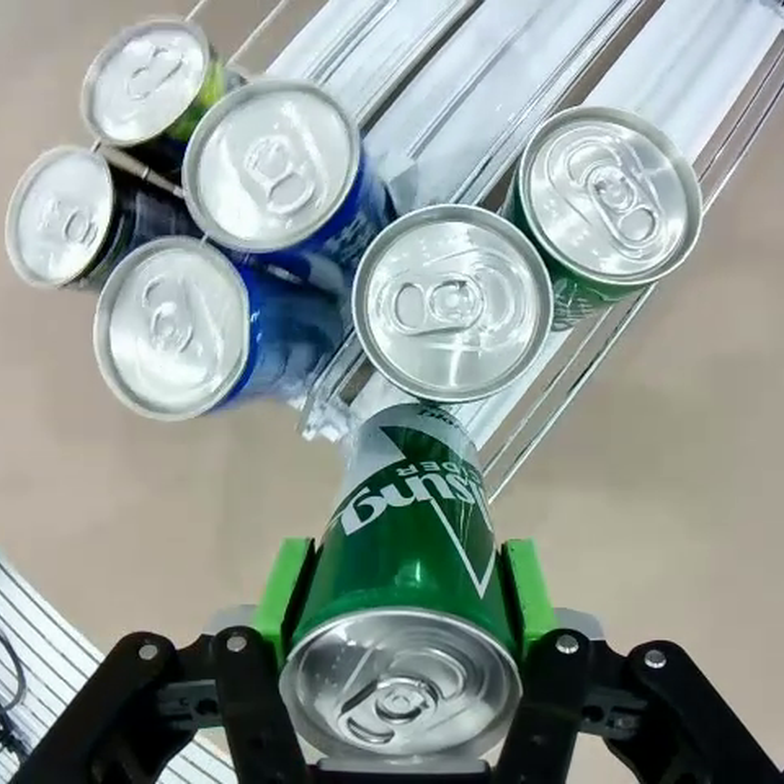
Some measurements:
**Check whether the width of the blue-and-white can seen at [198, 334] is under 90mm. Return JSON.**
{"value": true}

**From this vantage point, how far off is the blue-and-white can seen at [198, 334]? (Unit: millimetres) Return JSON.**
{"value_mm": 158}

**Distance of the blue-and-white can seen at [198, 334] relative to the green can seen at [402, 668]? (Unit: millimetres) Return JSON.**
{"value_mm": 106}

